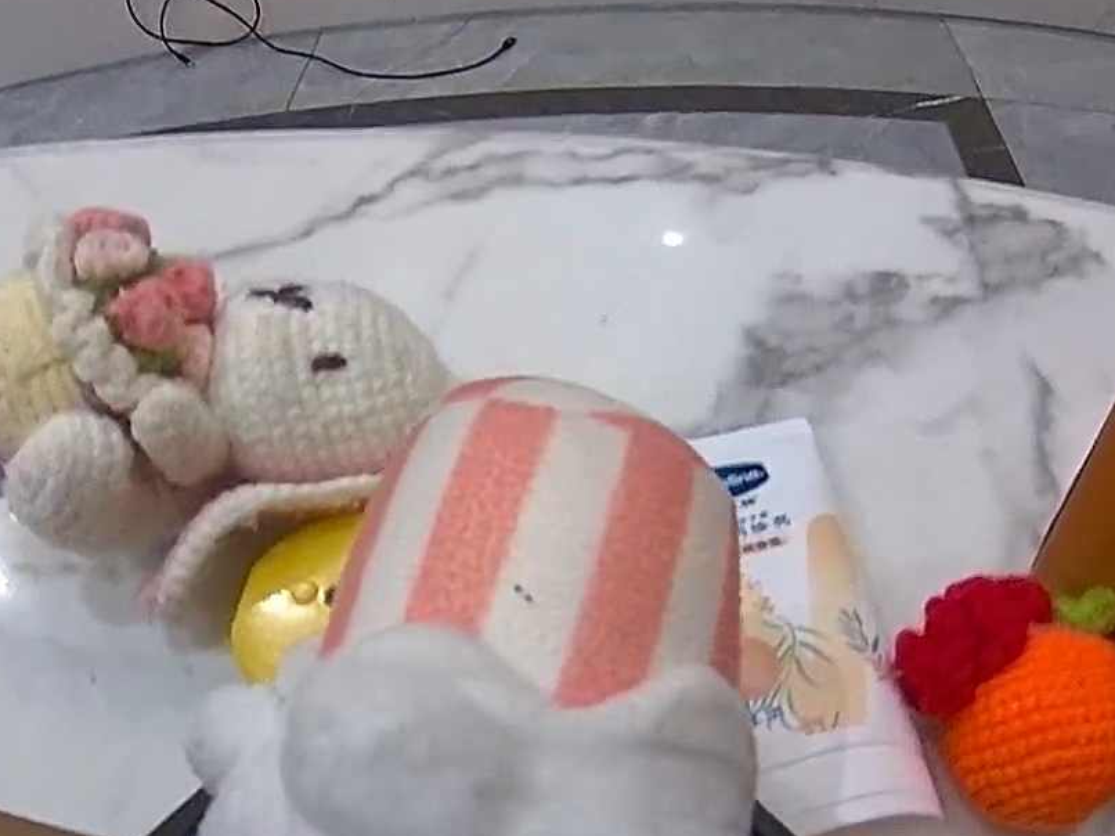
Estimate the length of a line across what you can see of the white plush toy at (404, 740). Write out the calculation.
Actual span ≈ 6.3 cm
Endpoints: (192, 745), (752, 734)
Apparent span = √((752 − 192)² + (745 − 734)²) = 560 px
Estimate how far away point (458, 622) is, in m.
0.099
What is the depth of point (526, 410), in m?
0.112
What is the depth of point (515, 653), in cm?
9.7
